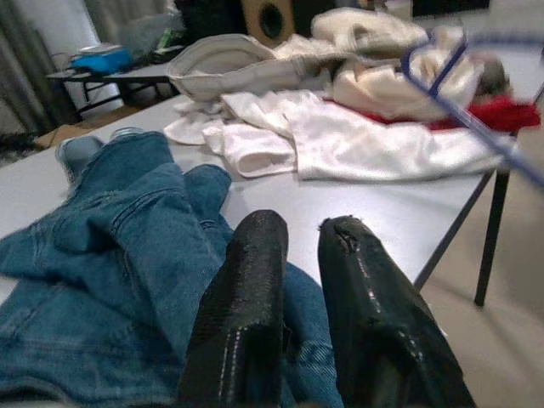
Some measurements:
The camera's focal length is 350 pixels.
Q1. From where this photo was taken, how far away is the spot at (365,260)?
1. 4.9 cm
2. 3.4 cm
3. 7.0 cm
4. 10.0 cm
A1. 3.

Q2. Relative to the camera, is the spot at (76,152) farther off than the spot at (222,214)?
1. Yes
2. No
A2. 1.

Q3. Pick the nearer of the spot at (379,123) and the spot at (154,292).
1. the spot at (379,123)
2. the spot at (154,292)
A3. 2.

Q4. What's the straight distance from the spot at (264,202) over to the spot at (365,260)?
1. 7.9 cm
2. 12.1 cm
3. 28.8 cm
4. 18.7 cm
A4. 3.

Q5. Tell me the distance from the camera to the spot at (264,202).
1. 20.6 cm
2. 35.6 cm
3. 12.0 cm
4. 61.4 cm
A5. 2.

Q6. Is the spot at (265,149) less than 61 cm out from the lens?
1. Yes
2. No
A6. 1.

